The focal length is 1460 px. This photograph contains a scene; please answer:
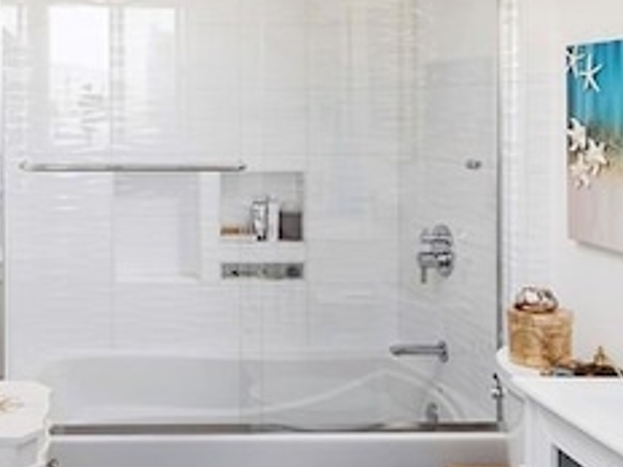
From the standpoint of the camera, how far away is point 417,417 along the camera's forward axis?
173 inches

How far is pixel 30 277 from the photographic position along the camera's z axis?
471cm

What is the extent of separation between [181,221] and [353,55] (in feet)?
2.52

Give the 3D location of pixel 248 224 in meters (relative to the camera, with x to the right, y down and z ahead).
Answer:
(-0.19, -0.03, 4.64)

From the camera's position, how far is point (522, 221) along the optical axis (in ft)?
13.0

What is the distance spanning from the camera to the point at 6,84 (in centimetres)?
451

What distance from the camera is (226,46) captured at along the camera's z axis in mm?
4609

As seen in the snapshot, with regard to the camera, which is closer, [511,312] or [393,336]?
[511,312]

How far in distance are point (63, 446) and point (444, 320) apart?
1.16 meters

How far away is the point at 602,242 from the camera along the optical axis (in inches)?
133

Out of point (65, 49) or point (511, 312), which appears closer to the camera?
point (511, 312)

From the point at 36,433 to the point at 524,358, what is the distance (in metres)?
1.15

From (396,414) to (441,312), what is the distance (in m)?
0.34

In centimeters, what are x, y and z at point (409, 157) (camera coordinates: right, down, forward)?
(30, -24, 451)

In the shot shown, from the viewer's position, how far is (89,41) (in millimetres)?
4614

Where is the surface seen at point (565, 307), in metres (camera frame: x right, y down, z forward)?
(0.66, 0.19, 3.74)

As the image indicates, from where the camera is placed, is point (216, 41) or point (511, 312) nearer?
point (511, 312)

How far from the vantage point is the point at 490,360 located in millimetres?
4214

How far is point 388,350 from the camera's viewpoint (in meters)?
4.51

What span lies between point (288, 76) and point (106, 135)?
0.60 metres

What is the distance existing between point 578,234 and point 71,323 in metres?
1.86
